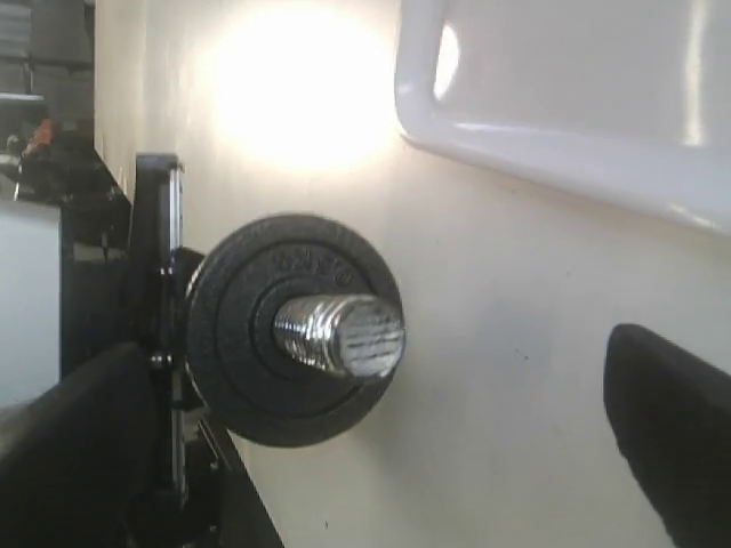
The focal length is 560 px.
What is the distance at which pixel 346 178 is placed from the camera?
1.055 ft

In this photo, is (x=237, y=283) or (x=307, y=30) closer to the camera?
(x=237, y=283)

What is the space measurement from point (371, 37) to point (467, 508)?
23.3cm

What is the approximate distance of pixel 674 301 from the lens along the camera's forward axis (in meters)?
0.154

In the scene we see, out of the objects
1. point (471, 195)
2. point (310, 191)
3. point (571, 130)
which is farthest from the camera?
point (310, 191)

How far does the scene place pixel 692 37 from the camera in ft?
0.486

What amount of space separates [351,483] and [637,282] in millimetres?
211

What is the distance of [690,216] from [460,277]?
0.325ft

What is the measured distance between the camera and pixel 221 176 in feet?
1.821

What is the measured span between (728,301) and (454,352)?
0.113m

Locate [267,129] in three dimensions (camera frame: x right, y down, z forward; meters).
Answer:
(-0.075, -0.097, 0.440)

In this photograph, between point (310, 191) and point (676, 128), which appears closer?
point (676, 128)

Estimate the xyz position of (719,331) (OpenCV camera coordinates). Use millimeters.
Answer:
(90, 20, 143)

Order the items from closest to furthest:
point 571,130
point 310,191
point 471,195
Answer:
point 571,130
point 471,195
point 310,191

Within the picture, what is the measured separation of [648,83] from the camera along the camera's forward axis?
0.159m

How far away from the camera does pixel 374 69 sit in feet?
0.976

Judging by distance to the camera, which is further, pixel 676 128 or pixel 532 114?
pixel 532 114

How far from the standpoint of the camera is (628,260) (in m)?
0.165

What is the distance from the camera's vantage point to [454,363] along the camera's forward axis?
23.7 centimetres

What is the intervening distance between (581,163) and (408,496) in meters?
0.173

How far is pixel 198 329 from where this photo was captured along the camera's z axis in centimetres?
19.6

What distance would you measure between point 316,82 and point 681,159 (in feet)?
0.832

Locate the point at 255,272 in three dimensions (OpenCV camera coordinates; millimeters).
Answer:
(-39, 7, 201)
